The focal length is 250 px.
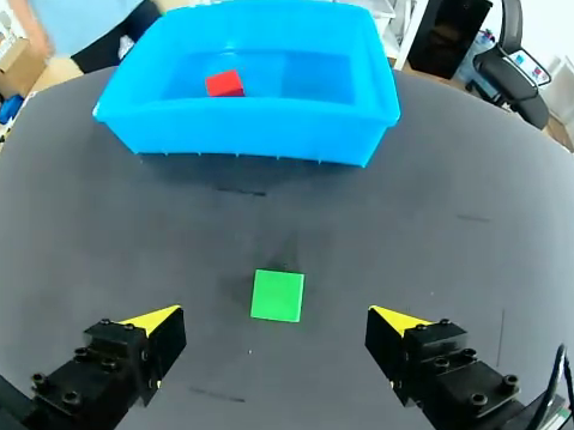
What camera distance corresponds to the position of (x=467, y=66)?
1044mm

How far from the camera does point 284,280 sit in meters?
0.146

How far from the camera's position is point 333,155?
0.190 m

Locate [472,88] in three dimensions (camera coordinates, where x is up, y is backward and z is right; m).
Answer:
(0.844, -1.170, 1.210)

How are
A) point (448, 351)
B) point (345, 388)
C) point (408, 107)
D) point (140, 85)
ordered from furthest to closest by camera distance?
point (408, 107) → point (140, 85) → point (345, 388) → point (448, 351)

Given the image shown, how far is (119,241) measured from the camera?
18.2 cm

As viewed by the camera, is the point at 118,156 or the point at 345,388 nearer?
the point at 345,388

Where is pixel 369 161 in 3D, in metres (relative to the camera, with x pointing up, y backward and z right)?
(0.046, -0.203, 0.069)

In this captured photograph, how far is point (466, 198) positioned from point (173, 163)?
268 millimetres

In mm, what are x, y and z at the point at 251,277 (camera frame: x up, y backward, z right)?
(-44, -174, -25)

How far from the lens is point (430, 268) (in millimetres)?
173

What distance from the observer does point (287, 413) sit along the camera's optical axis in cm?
14.0

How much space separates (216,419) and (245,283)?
11.3 cm

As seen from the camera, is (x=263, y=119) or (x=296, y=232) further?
(x=296, y=232)

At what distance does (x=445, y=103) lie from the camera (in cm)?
23.0

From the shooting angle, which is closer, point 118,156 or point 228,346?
point 228,346

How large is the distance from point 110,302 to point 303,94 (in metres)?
0.255

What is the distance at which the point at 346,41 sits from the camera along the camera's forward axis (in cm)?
22.5

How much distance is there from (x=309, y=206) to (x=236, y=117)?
8.3 cm

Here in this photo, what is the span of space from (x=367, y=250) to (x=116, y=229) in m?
0.207

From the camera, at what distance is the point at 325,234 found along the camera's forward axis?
183 mm

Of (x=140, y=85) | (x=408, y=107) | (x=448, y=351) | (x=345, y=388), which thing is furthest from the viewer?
(x=408, y=107)

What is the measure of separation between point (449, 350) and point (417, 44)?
1.691 m
